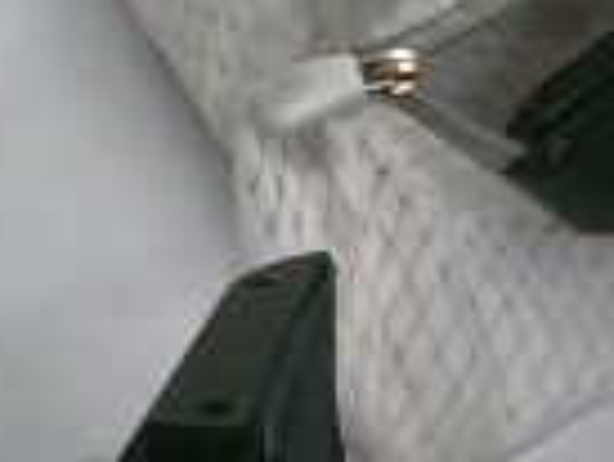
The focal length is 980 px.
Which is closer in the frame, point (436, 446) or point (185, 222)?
point (436, 446)

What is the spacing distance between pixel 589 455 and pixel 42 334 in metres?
0.091

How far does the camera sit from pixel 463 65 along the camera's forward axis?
0.575 feet

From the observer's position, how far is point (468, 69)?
0.175m

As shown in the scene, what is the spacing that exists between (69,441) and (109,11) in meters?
0.084

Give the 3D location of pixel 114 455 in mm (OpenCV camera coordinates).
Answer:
(-28, 34, 148)

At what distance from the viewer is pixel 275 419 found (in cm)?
8.0

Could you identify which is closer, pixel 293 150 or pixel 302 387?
pixel 302 387

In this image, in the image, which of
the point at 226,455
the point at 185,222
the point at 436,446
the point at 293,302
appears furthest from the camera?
the point at 185,222

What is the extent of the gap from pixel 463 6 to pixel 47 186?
0.075 metres

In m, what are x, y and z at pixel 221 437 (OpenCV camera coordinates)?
(-0.006, 0.016, 0.075)

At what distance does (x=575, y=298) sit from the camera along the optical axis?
6.43 inches

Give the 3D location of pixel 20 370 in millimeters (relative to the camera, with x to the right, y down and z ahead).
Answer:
(-43, 21, 153)

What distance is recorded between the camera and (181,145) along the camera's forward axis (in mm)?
179

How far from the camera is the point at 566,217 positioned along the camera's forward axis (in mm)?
159

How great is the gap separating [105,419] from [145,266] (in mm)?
27

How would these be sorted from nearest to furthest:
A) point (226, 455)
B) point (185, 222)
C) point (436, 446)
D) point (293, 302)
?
point (226, 455)
point (293, 302)
point (436, 446)
point (185, 222)

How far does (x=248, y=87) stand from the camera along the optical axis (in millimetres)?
163

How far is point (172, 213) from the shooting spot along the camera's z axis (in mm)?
172

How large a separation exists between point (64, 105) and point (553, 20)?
8.9 cm

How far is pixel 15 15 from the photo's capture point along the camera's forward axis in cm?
18.8

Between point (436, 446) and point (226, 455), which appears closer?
point (226, 455)

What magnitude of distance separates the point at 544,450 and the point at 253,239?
6.0 centimetres
